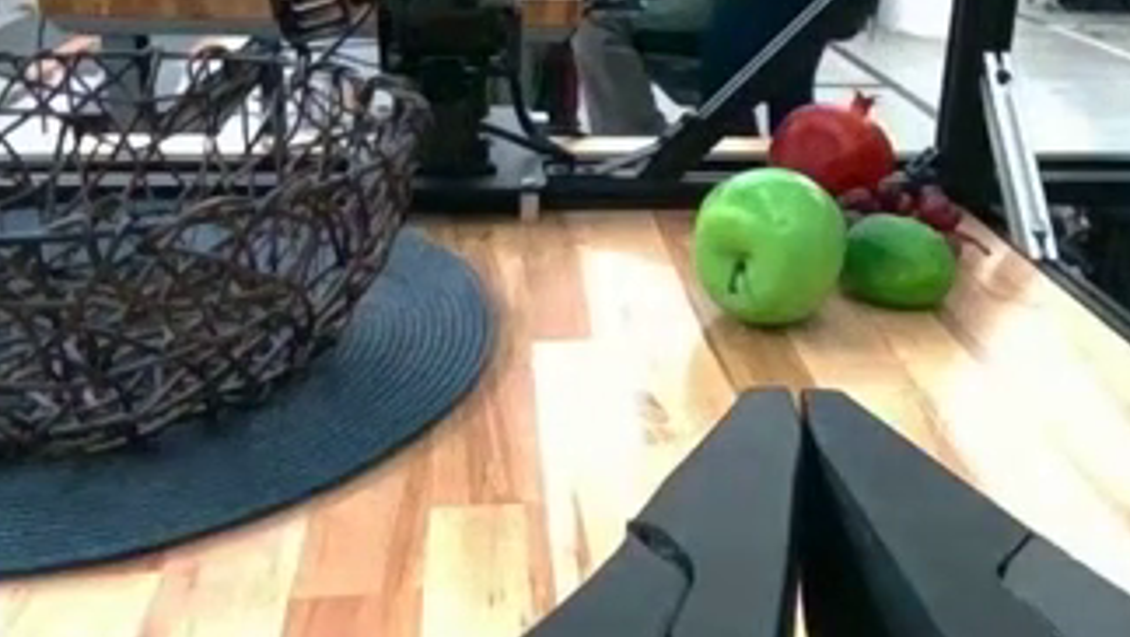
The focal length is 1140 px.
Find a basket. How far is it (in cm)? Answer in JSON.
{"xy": [22, 257], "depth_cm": 37.2}
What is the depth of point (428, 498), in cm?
43.1
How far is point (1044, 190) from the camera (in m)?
0.81
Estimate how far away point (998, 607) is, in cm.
6.5
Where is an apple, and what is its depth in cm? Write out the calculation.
Position in the image: (767, 218)
Edges: (769, 169), (769, 323)
Span in the image = 323 - 169 = 154 px
Real span: about 7.9 cm
Distance = focal length * real span / span in the image = 1140 * 7.9 / 154 = 58.5 cm
